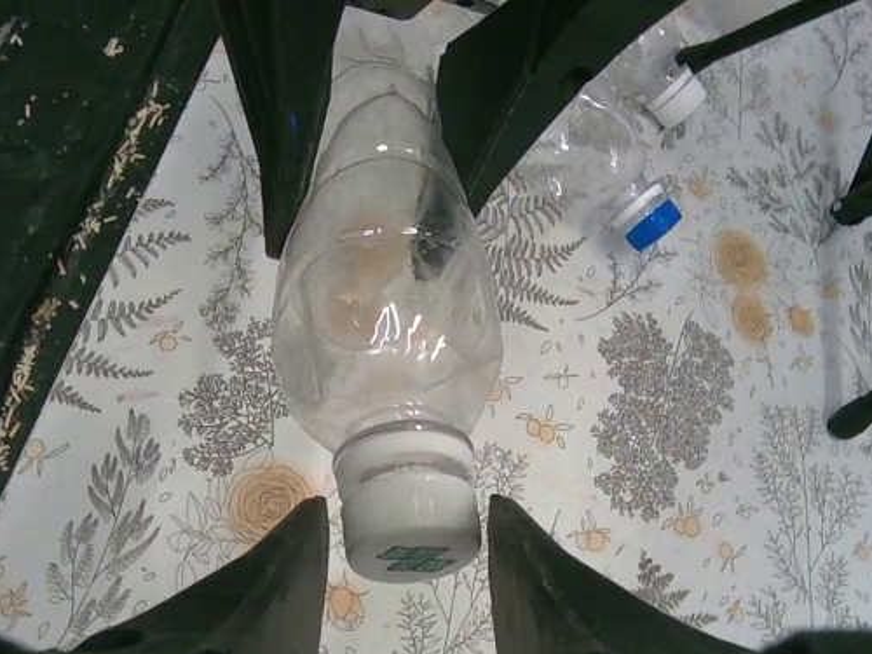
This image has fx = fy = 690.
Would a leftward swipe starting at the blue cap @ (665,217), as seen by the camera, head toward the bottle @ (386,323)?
Yes.

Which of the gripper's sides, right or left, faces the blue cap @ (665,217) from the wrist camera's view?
Right.

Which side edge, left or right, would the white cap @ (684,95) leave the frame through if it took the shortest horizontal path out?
Right.

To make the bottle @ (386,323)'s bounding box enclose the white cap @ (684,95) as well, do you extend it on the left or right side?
Right.

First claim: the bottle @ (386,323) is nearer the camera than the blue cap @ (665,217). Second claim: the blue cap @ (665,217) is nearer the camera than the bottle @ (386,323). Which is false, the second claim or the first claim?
The second claim.

